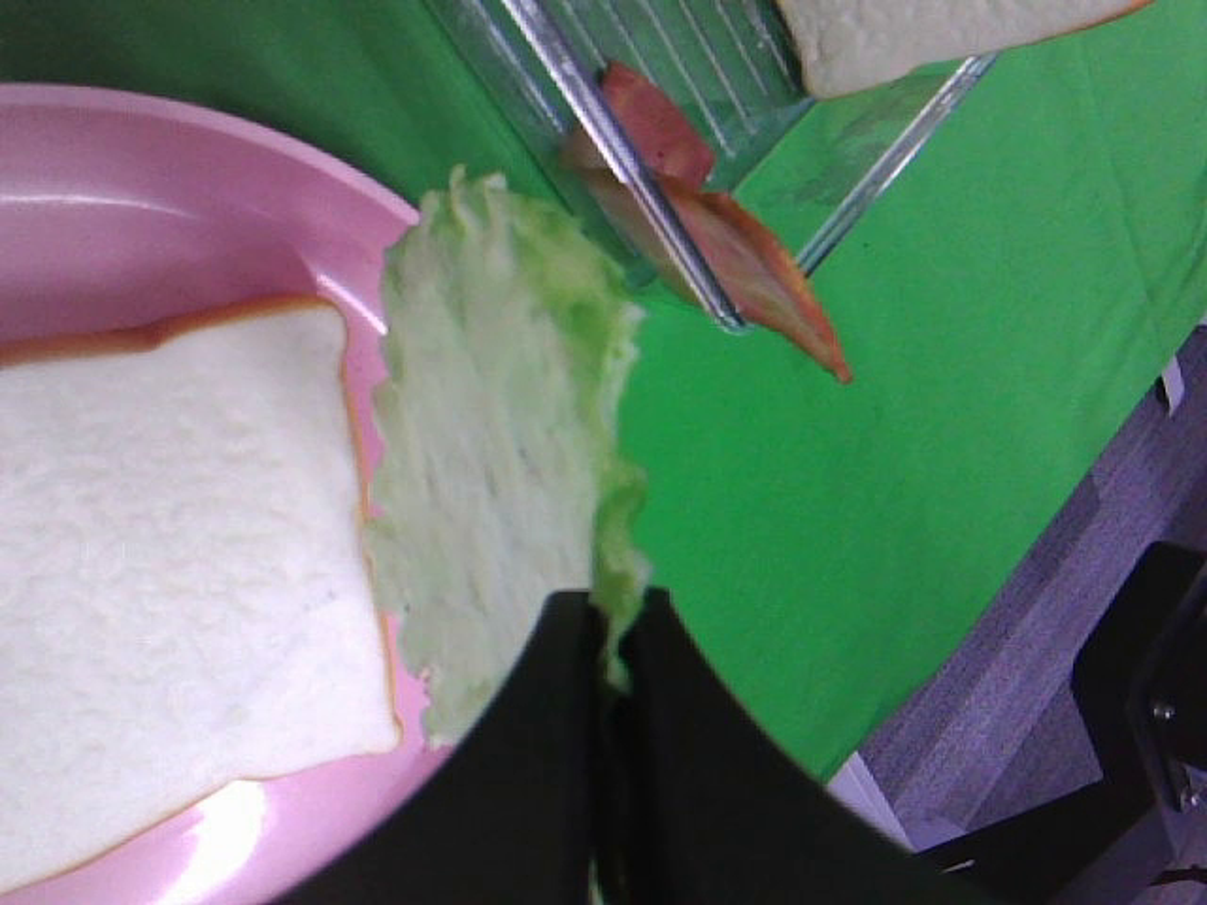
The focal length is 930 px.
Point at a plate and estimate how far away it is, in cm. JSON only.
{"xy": [148, 208], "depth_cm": 18.2}
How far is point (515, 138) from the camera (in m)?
0.24
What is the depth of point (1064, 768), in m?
1.83
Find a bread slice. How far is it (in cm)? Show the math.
Position in the image: (195, 636)
Edges: (135, 330), (198, 797)
Apparent size = √((198 − 135)² + (797 − 330)²) = 471 px
True size ≈ 9.7 cm
Distance = focal length × true size ÷ apparent size = 930 × 9.7 ÷ 471 = 19.2 cm
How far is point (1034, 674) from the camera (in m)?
1.71
